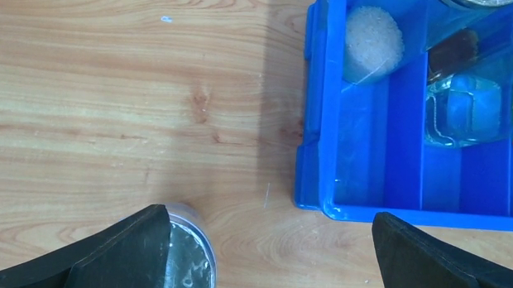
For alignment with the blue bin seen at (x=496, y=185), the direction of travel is right.
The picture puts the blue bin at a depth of 30 centimetres.
